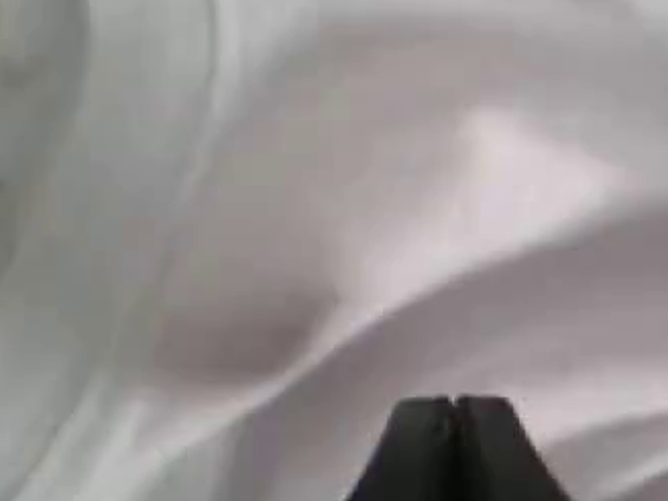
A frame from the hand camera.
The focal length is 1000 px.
the surface at (x=616, y=286) depth value:
148 mm.
line length the surface at (x=324, y=233) to the surface at (x=548, y=176):
35 mm.
range the surface at (x=153, y=451) to the surface at (x=227, y=438):
12 mm.
depth at the surface at (x=548, y=176):
145 mm.
sensor-to-surface at (x=324, y=233) distance:
153 mm.
camera-to-surface at (x=229, y=416) distance:
162 mm.
the surface at (x=408, y=294)–the surface at (x=616, y=286) distance:
31 mm.
the surface at (x=408, y=294) depth (from camera):
152 mm.
